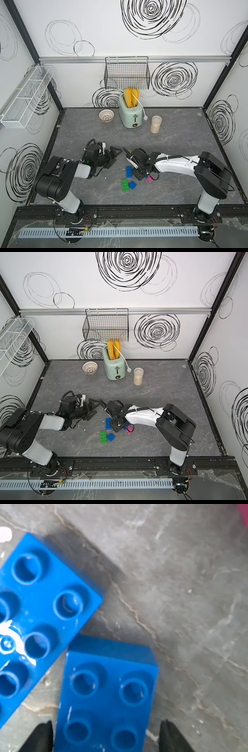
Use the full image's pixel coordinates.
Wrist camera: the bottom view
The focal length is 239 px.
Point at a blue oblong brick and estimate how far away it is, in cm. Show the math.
Location: (107, 699)
Edge pixels: (57, 722), (145, 734)
Apparent size = sqrt((145 - 57)^2 + (734 - 722)^2) = 89 px
Physical size ≈ 3.1 cm
Distance = focal length * physical size / apparent size = 239 * 3.1 / 89 = 8.3 cm
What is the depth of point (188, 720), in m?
0.102
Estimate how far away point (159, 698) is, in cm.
10.1
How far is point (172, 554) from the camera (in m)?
0.092
